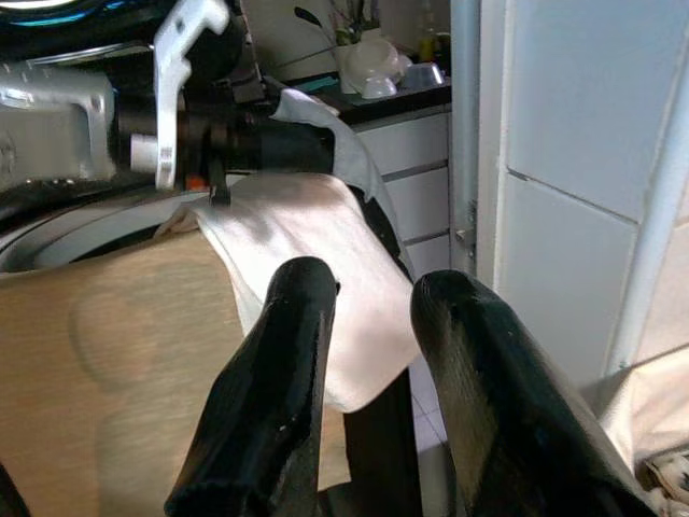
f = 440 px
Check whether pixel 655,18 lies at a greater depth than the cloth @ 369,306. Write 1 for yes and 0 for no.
0
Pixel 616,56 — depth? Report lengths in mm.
Its depth is about 228 mm.
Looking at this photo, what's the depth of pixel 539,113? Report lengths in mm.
Around 287 mm.
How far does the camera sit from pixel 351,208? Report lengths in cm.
I'd say 38.9 cm.
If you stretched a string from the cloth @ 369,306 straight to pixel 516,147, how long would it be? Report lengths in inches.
6.8 in
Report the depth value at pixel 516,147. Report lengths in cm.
31.6 cm.
